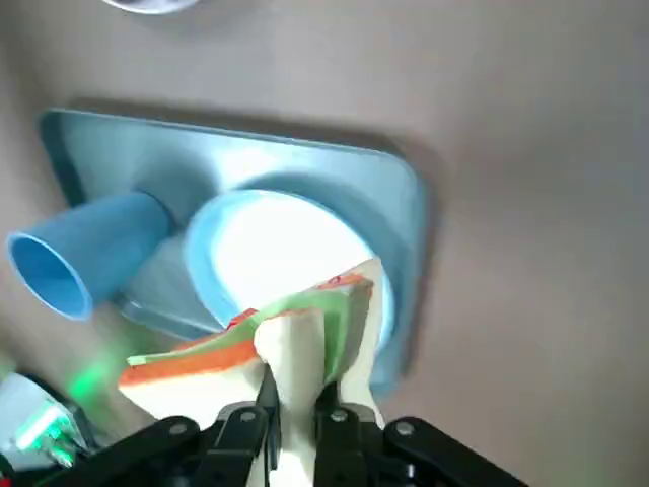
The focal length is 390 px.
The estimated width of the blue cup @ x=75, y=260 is 7.6 centimetres.
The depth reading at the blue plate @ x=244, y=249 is 33.1 centimetres.
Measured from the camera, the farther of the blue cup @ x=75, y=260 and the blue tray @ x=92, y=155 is the blue tray.
